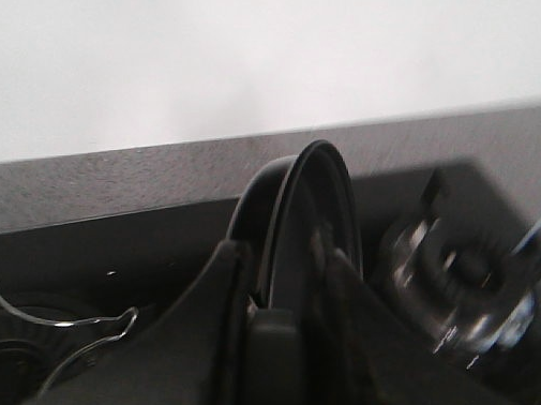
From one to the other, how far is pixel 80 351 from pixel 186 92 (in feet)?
0.997

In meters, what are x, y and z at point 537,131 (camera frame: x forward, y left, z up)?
(0.873, -0.450, 0.120)

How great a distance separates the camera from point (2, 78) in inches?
19.37

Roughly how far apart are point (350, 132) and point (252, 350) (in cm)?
66.4

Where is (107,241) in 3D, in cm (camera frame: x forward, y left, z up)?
(52.2, 15.8, -3.7)

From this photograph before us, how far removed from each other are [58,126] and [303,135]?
306 millimetres

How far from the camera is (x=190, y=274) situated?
0.520m

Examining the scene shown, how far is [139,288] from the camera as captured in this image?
0.497m

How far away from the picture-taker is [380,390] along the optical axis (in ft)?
0.215

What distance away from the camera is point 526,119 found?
2.849 ft

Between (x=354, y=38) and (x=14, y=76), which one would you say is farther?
(x=354, y=38)

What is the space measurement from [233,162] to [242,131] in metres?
0.044

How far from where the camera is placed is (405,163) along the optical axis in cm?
72.8

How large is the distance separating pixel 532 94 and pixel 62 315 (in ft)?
2.480

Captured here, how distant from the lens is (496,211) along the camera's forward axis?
0.698m

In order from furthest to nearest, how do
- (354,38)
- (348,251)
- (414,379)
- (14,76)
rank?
(354,38)
(14,76)
(348,251)
(414,379)

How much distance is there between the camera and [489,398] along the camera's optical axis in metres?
0.068

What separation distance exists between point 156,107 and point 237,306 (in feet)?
1.691

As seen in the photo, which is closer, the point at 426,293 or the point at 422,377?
the point at 422,377

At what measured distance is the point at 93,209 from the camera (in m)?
0.547

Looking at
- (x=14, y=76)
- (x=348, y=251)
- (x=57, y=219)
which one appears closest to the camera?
(x=348, y=251)

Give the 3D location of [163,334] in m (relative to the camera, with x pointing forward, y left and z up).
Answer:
(0.081, 0.016, -0.020)

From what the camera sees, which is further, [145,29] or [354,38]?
[354,38]
